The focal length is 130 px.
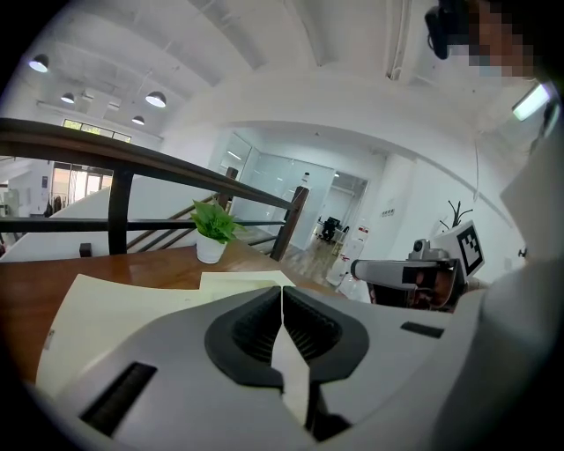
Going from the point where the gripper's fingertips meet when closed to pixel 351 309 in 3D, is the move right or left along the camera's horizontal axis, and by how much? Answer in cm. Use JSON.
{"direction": "right", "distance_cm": 3.0}

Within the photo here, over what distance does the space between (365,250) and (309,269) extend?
3.590 ft

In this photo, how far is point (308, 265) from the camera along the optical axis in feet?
8.629

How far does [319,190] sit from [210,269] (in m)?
3.385

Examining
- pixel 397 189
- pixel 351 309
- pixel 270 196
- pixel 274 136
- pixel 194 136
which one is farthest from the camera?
pixel 274 136

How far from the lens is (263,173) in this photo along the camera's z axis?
13.101 feet

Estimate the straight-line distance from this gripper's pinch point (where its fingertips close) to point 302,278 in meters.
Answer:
0.456

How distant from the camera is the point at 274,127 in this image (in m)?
1.953

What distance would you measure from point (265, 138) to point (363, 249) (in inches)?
165.13

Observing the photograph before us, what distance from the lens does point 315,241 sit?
4.395 meters

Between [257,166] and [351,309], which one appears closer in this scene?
[351,309]

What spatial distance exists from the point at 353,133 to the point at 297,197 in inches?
44.15

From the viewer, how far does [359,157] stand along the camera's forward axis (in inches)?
113.92

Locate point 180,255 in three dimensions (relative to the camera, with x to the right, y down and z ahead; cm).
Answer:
(-32.4, 10.1, 35.9)

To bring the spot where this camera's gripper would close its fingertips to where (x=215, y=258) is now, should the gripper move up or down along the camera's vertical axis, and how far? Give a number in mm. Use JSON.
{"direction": "down", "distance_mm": 60}

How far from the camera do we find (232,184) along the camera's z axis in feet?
1.894

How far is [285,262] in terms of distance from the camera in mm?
2405

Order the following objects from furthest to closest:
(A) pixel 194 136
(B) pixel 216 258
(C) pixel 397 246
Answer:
1. (A) pixel 194 136
2. (C) pixel 397 246
3. (B) pixel 216 258

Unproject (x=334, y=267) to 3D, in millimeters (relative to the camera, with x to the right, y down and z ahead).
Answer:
(928, 773, 2185)

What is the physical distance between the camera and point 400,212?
1291 mm

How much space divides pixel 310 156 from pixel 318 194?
1091 mm

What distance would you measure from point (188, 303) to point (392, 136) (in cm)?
216.5

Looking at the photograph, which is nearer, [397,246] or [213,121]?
[397,246]

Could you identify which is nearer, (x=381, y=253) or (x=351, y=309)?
(x=351, y=309)

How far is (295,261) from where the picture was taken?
102.87 inches

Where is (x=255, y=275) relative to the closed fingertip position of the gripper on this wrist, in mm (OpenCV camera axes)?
(-79, 86, 230)

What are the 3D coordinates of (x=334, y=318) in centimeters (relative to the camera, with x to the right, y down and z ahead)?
(2.7, 4.8, 5.6)
